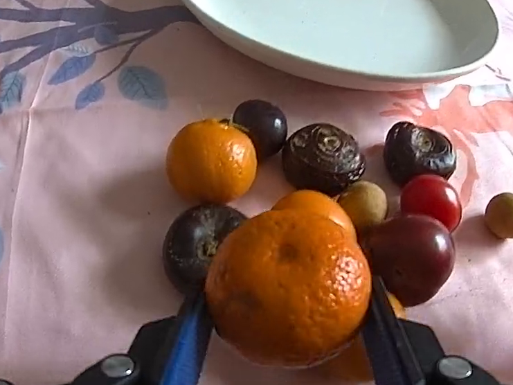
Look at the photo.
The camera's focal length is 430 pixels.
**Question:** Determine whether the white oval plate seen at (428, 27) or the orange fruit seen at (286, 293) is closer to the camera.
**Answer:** orange fruit

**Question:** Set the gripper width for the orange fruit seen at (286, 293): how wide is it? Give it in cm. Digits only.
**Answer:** 4.2

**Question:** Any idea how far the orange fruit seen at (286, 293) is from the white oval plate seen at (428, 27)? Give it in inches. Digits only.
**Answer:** 11.2

